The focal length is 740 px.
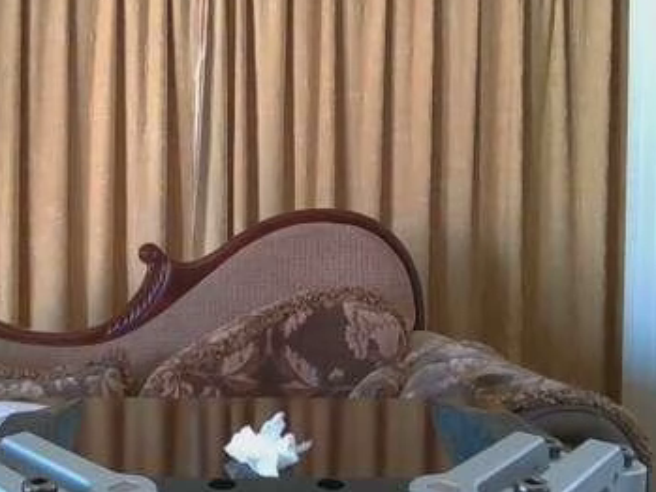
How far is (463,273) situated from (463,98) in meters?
0.66

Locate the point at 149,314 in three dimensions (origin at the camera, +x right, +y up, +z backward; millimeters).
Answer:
(-524, -201, -2119)

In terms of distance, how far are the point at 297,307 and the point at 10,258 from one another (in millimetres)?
1221

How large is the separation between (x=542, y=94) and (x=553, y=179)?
1.067 ft

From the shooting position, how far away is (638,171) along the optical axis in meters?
2.48

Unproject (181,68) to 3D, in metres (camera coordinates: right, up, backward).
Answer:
(-0.532, 0.648, -2.630)

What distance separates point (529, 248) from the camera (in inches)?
115.27

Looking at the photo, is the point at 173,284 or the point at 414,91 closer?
the point at 173,284

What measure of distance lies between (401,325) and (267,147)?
3.350 feet

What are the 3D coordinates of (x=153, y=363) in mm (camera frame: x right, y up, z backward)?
(-489, -328, -2019)

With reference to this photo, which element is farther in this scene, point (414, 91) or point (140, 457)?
point (414, 91)

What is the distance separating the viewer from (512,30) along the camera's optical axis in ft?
9.50

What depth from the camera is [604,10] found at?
2945 millimetres

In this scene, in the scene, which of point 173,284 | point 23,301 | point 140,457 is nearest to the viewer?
point 140,457

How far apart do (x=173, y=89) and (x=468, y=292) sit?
1.34m

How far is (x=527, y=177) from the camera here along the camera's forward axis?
2.93 meters

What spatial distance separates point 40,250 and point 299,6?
1312 mm

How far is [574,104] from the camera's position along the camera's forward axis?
2.96 m

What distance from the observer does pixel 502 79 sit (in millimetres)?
2896

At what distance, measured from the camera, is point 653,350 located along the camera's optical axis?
2.40 m

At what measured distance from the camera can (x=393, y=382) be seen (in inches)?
67.10

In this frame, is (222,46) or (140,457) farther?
(222,46)

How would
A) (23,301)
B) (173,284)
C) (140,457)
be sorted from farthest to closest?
(23,301)
(173,284)
(140,457)
